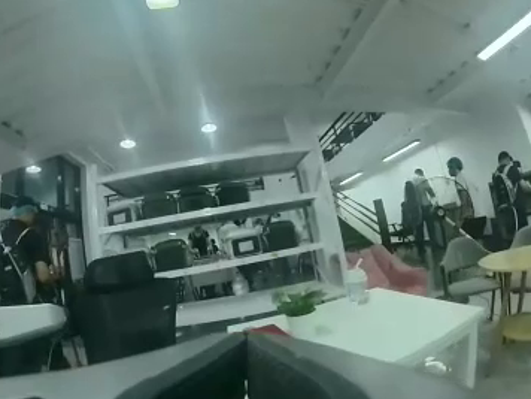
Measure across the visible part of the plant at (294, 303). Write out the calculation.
True size ≈ 15.1 cm
Edge pixels: (277, 306), (321, 300)
Size in the image = √((321 - 277)² + (306 - 300)²) = 44 px
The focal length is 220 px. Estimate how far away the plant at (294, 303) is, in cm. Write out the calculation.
Depth = focal length × true size / size in the image = 220 × 15.1 / 44 = 75.5 cm
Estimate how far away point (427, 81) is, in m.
2.39
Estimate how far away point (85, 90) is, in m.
1.75
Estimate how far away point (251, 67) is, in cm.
207.5
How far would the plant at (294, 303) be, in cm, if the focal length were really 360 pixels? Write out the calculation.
Depth = focal length × true size / size in the image = 360 × 15.1 / 44 = 123.5 cm
